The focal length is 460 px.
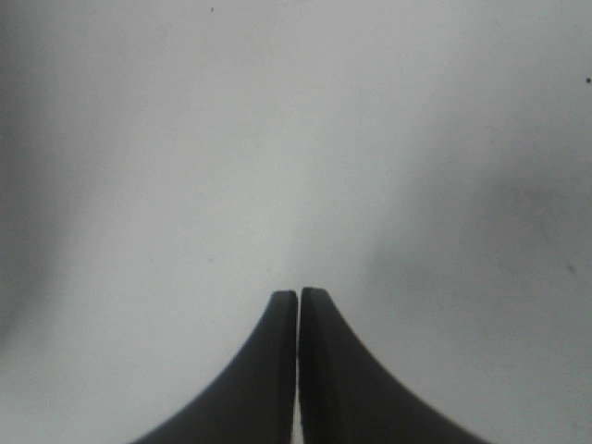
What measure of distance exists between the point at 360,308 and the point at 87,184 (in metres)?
0.146

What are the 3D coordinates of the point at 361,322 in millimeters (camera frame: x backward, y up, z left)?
(-207, -53, -29)

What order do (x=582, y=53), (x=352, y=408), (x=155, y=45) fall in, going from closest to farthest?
(x=352, y=408), (x=582, y=53), (x=155, y=45)

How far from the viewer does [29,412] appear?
239mm

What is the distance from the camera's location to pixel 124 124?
0.228 meters

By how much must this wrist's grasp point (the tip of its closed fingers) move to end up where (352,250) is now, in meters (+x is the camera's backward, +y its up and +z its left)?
(-0.087, 0.011, -0.026)

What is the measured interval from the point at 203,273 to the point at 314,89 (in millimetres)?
101

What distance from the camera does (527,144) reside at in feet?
0.637

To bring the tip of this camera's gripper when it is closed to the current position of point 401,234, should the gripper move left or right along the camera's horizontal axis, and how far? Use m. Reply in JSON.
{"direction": "right", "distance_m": 0.047}

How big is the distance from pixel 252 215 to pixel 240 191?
0.50 inches

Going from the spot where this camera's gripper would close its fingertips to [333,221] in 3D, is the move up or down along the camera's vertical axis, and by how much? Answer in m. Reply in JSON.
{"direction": "up", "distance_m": 0.024}

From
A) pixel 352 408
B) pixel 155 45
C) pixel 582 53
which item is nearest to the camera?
pixel 352 408

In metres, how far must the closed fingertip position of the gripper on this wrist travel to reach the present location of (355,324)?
0.094

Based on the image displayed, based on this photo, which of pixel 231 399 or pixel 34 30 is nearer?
pixel 231 399

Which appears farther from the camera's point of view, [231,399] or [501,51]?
[501,51]

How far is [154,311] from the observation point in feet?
0.743

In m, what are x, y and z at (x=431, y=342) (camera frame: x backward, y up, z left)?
(-0.202, -0.060, -0.059)

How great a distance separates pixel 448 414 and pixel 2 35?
0.283 m

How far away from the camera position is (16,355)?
0.240 meters

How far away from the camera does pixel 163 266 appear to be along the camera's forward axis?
22.5 cm

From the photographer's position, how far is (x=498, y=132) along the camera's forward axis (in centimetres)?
19.6

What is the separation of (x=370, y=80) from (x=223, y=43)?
0.234 feet

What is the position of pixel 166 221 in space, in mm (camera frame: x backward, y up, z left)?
(-225, -8, 63)

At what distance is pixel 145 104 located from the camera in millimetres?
226

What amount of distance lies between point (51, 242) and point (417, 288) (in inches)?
7.12

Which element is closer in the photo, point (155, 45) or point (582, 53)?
point (582, 53)

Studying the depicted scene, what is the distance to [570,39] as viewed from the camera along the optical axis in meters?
0.191
